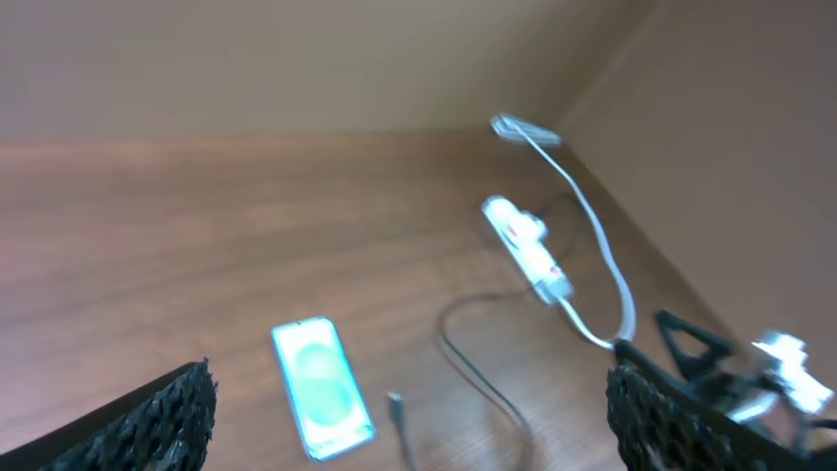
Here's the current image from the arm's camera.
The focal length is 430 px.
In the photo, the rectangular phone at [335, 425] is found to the left of the gripper.
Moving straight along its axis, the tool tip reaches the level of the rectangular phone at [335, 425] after 23.9 centimeters.
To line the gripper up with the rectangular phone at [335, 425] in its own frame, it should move 8.8 centimeters to the left and 30.0 centimeters down.
